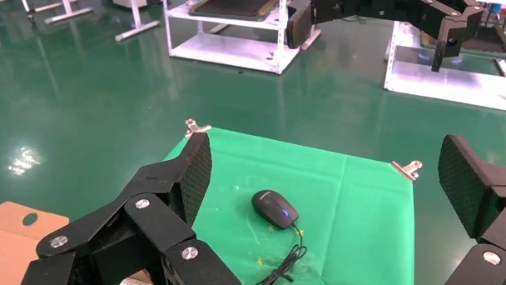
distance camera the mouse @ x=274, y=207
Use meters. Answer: 0.704 meters.
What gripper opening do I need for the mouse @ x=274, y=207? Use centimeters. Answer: 5.2 centimeters.
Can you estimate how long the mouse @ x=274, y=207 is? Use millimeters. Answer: 95 millimeters.
